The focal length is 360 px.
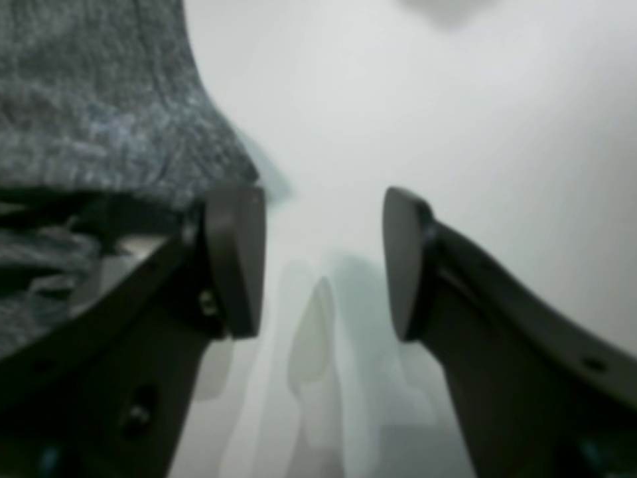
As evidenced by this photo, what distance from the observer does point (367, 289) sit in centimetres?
15.8

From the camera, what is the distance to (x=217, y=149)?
0.436 ft

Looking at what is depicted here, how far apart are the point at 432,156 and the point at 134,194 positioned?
0.401ft

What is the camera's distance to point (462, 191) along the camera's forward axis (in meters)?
0.165

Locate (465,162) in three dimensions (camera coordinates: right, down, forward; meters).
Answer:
(0.067, -0.035, 0.166)

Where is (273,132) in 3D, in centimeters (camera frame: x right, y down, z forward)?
(-1.9, -4.4, 15.2)

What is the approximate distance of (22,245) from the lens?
0.428ft

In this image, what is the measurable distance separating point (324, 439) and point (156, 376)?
0.353 ft

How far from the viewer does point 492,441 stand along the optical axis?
0.069 m

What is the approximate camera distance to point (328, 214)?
0.510 ft

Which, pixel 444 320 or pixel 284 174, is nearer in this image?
pixel 444 320

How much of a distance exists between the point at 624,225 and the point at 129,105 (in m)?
0.235

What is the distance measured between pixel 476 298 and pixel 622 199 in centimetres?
16.8

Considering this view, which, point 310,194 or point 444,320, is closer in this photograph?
point 444,320

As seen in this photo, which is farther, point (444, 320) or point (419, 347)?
point (419, 347)

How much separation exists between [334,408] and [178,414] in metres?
0.091

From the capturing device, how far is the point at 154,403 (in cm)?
7.2

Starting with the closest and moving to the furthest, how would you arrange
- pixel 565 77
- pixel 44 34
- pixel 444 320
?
1. pixel 444 320
2. pixel 44 34
3. pixel 565 77

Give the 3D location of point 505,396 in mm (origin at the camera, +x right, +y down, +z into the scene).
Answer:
(33, 28, 63)

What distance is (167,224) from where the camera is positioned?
0.458ft

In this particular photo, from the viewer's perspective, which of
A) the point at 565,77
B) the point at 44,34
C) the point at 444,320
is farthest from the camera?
the point at 565,77

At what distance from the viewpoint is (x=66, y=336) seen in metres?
0.061

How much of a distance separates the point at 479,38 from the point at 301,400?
0.181 meters
